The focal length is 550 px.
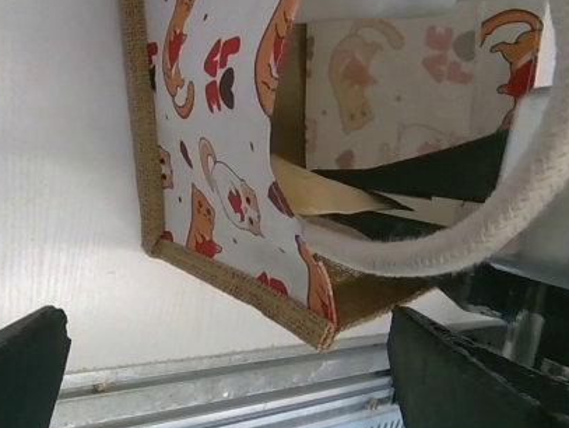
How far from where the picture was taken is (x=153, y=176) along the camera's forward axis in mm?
317

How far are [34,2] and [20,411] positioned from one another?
0.726ft

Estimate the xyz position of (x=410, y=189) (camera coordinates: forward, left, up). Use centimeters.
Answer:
(22.0, -4.8, 0.9)

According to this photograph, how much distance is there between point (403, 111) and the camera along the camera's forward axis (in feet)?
1.08

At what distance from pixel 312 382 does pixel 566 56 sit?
1.271 feet

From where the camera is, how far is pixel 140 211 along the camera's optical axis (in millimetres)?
325

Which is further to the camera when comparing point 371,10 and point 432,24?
point 432,24

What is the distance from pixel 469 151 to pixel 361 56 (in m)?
0.16

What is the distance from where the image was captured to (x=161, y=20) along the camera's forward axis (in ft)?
0.93

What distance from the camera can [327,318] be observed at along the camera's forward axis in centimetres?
22.0

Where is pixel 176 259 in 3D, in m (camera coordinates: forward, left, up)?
(0.312, 0.062, -0.026)

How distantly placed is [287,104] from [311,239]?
18.9 centimetres

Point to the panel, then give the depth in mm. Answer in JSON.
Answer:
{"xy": [222, 74], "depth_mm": 221}

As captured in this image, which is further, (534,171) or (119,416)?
(119,416)

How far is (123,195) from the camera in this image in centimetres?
31.6

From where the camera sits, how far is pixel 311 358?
46.2 centimetres

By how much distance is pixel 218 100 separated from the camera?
0.743 ft

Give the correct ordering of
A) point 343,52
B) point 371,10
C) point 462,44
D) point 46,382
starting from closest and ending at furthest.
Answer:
point 46,382
point 371,10
point 462,44
point 343,52
